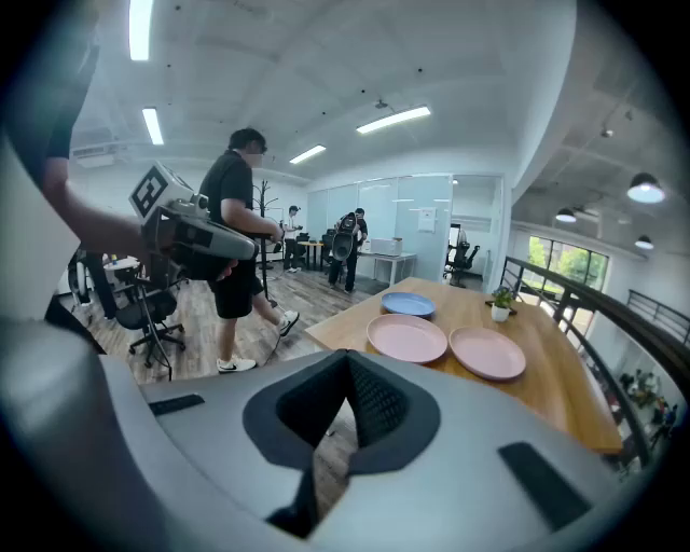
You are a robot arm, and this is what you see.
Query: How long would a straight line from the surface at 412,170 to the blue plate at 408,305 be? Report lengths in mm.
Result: It's about 3190 mm.
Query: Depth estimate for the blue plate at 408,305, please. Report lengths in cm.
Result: About 71.7 cm.
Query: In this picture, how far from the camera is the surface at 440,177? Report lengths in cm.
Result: I'd estimate 248.7 cm.
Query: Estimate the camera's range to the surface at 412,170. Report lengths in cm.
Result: Approximately 279.9 cm.
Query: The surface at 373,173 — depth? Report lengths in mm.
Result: 3381 mm or so.
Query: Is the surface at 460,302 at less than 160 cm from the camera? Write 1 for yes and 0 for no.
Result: 1
